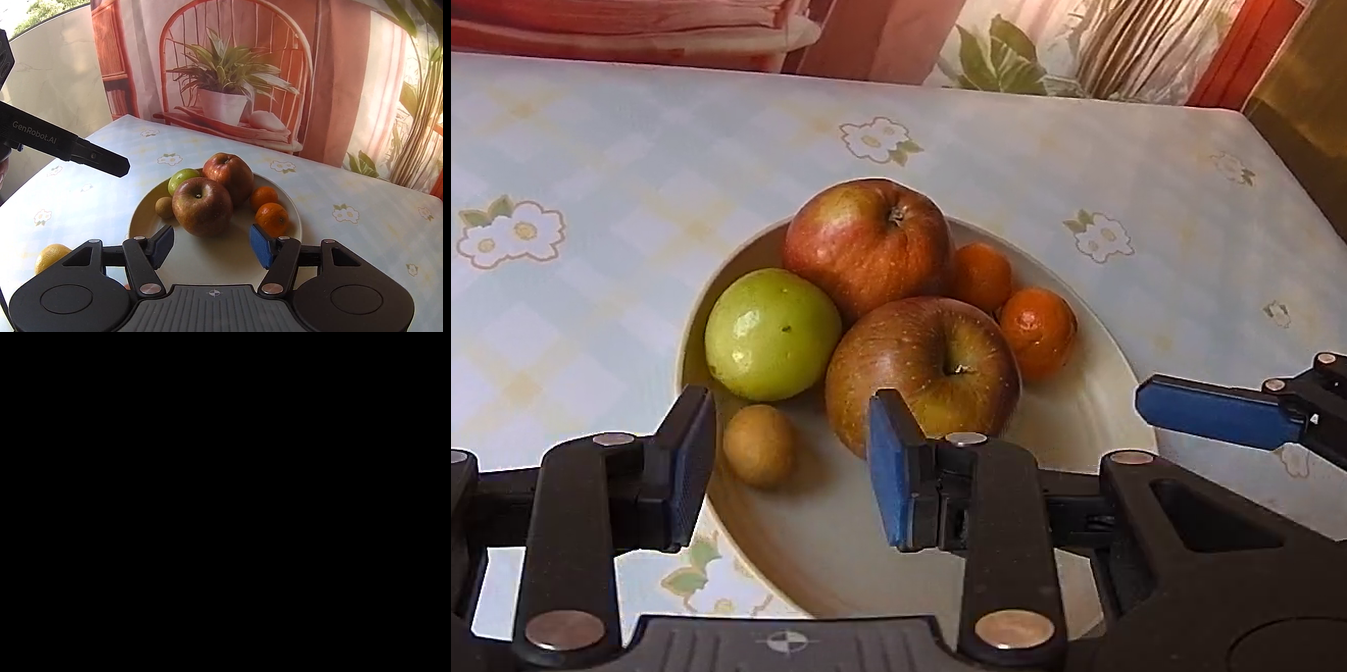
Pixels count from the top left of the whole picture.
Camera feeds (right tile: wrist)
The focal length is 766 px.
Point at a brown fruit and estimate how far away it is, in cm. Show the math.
Location: (761, 445)
Edge pixels: (753, 488), (765, 405)
Apparent span = √((765 - 753)² + (488 - 405)²) = 84 px
Physical span ≈ 2.8 cm
Depth = focal length × physical span / apparent span = 766 × 2.8 / 84 = 25.5 cm
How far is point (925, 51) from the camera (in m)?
0.597
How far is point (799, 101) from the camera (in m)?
0.420
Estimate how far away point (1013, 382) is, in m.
0.244
